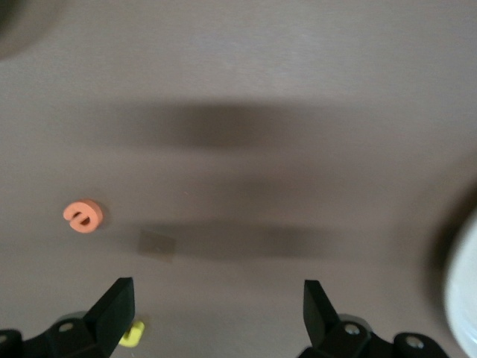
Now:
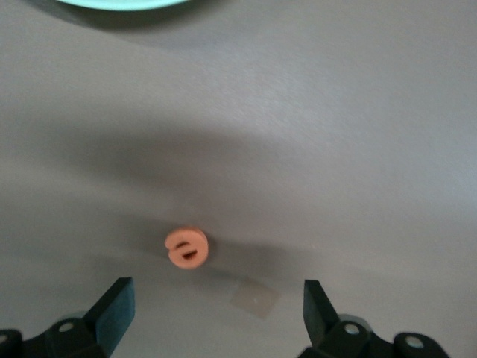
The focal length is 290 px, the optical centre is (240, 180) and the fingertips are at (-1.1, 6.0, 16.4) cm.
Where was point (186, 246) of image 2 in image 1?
[80, 215]
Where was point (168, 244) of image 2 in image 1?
[65, 215]
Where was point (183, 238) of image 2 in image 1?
[75, 209]
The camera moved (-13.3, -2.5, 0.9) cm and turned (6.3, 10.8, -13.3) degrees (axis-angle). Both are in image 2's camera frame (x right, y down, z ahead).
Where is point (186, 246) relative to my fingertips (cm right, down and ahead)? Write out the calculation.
Same point in image 1: (80, 215)
Lens distortion: small
With the camera's turn undone = (80, 215) rotated by (-6.3, -10.8, 13.3) degrees = (-12, 204)
Parallax in x = -12 - 186 = -198 px
Pixels from centre = -12 - 240 = -252 px
Depth = (focal length * move right - pixels from centre * move ahead) / parallax = (290 * (-13.3) - (-252) * 0.9) / (-198) = (-3857 - (-226.8)) / (-198) = -3630.2 / (-198) = 18.3 cm
Right of the camera = (x - centre x) * depth / focal length = (186 - 240) * 18.3 / 290 = -3.4 cm
Down from the camera = (y - centre y) * depth / focal length = (246 - 180) * 18.3 / 290 = 4.2 cm
Offset = (right, down, depth) - fingertips = (-3.4, 4.2, 18.3) - (-1.1, 6.0, 16.4) = (-2.3, -1.8, 1.9) cm
Between the fingers? no
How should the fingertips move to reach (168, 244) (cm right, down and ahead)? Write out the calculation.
Same point in image 1: (65, 215)
Lens distortion: small
With the camera's turn undone = (65, 215) rotated by (-6.3, -10.8, 13.3) degrees = (-31, 200)
Parallax in x = -31 - 168 = -199 px
Pixels from centre = -31 - 240 = -271 px
Depth = (focal length * move right - pixels from centre * move ahead) / parallax = (290 * (-13.3) - (-271) * 0.9) / (-199) = (-3857 - (-243.9)) / (-199) = -3613.1 / (-199) = 18.2 cm
Right of the camera = (x - centre x) * depth / focal length = (168 - 240) * 18.2 / 290 = -4.5 cm
Down from the camera = (y - centre y) * depth / focal length = (244 - 180) * 18.2 / 290 = 4.0 cm
Offset = (right, down, depth) - fingertips = (-4.5, 4.0, 18.2) - (-1.1, 6.0, 16.4) = (-3.4, -2.0, 1.8) cm
Between the fingers? no
